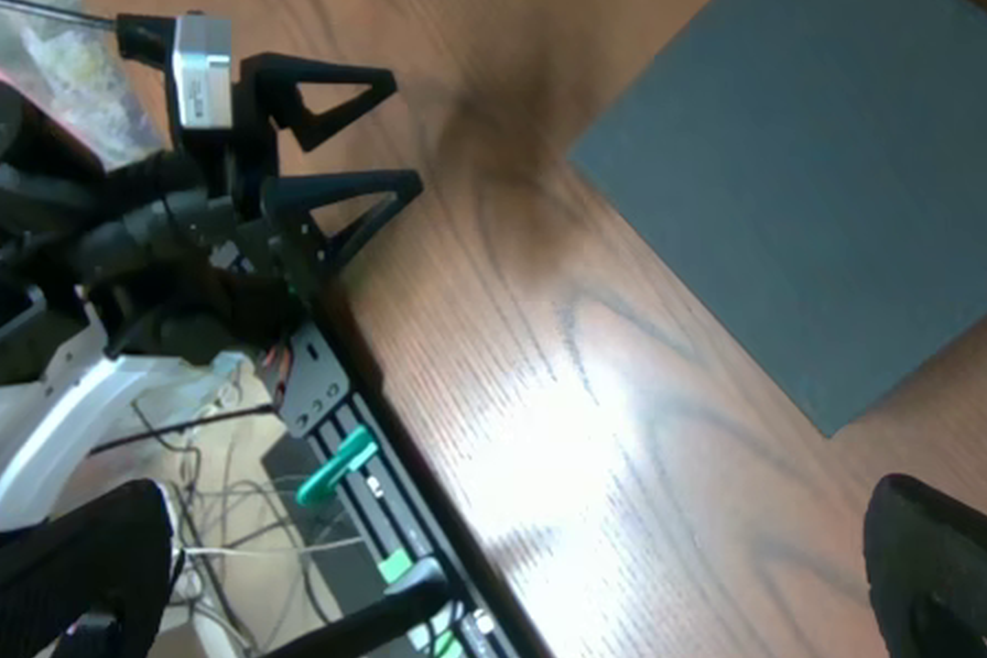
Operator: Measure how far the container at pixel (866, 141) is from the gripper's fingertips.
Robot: 12.2 in
